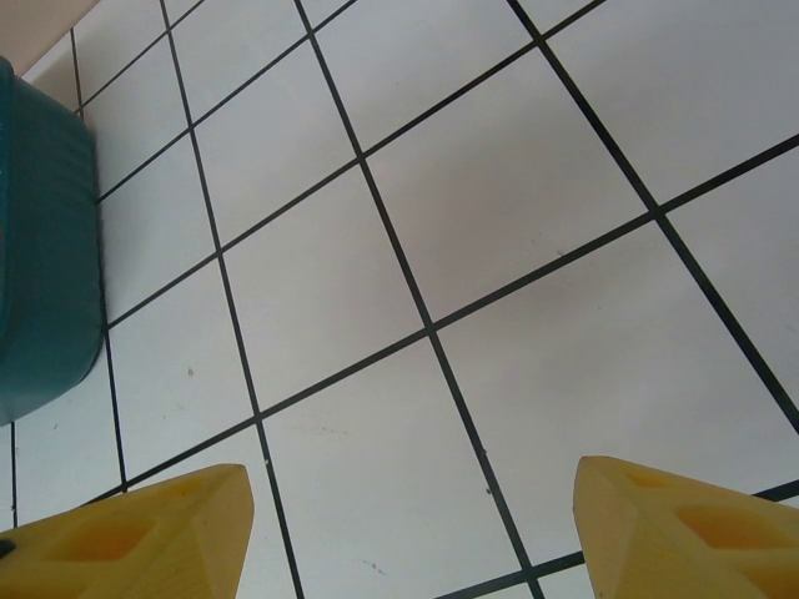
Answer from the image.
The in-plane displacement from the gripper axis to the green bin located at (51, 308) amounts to 19.8cm left and 5.2cm down.
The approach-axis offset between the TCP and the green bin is 17.6cm.
